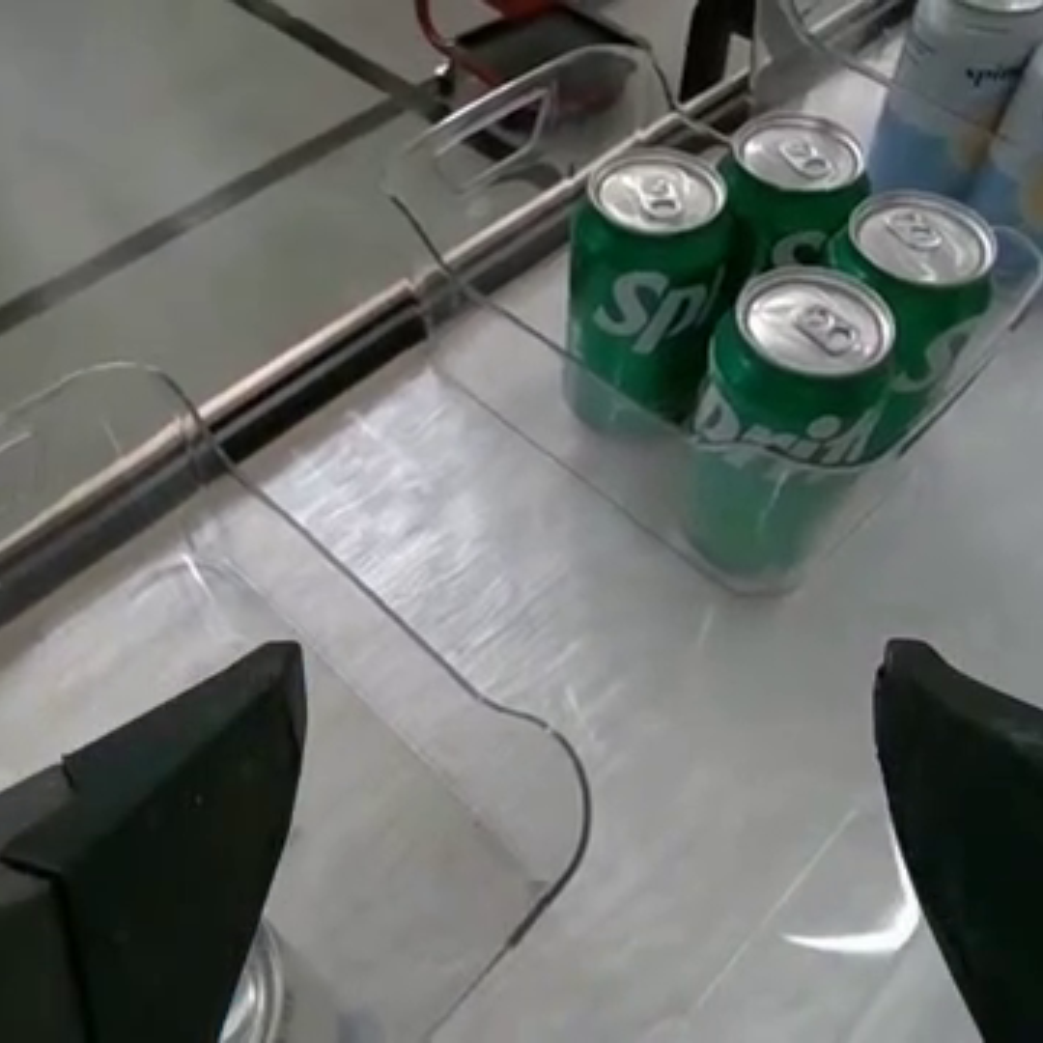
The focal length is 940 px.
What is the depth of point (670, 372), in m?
0.409
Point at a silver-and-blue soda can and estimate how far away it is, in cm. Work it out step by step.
Position in the image: (954, 91)
Opposite edges: (896, 73), (1004, 107)
Size in the image = √((1004 − 896)² + (107 − 73)²) = 113 px
Physical size ≈ 5.9 cm
Distance = focal length × physical size ÷ size in the image = 940 × 5.9 ÷ 113 = 49.1 cm
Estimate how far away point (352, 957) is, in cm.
33.2
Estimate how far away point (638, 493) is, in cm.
44.6
